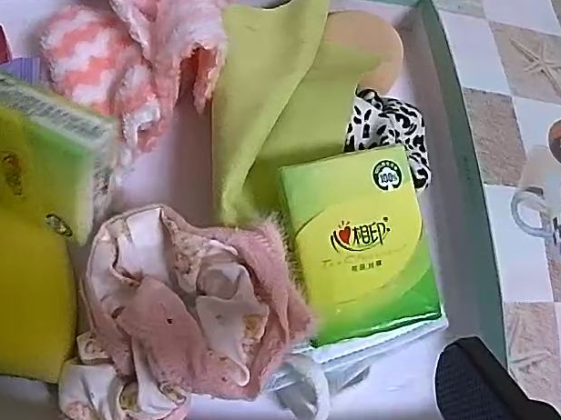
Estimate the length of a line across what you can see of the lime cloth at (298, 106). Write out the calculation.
Actual span ≈ 5.5 cm
Opposite edges: (212, 106), (351, 106)
Span in pixels = 351 - 212 = 139 px
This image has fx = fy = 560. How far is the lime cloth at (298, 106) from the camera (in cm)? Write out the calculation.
Distance from the camera = focal length * actual span / span in pixels = 560 * 5.5 / 139 = 22.2 cm
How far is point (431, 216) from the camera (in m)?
0.24
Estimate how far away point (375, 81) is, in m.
0.26
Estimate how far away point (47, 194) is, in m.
0.18
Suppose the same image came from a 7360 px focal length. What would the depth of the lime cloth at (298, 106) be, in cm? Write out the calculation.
Distance from the camera = focal length * actual span / span in pixels = 7360 * 5.5 / 139 = 291.2 cm
